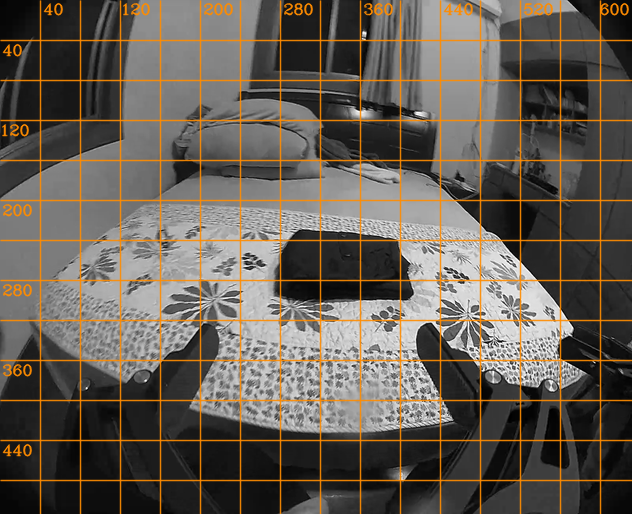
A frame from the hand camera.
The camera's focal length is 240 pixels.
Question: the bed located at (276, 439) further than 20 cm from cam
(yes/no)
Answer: yes

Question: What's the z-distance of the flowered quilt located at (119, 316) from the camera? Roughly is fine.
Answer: 38 cm

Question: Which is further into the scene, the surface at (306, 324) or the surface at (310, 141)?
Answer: the surface at (310, 141)

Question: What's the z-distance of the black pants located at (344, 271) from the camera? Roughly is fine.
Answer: 56 cm

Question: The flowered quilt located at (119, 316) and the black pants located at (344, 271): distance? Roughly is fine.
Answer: 53 cm

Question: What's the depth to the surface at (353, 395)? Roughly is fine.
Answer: 36 cm

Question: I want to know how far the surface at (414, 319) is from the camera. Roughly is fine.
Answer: 51 cm

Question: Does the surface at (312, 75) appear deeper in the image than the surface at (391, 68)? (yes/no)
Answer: yes

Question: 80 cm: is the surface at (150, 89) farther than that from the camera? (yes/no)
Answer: yes

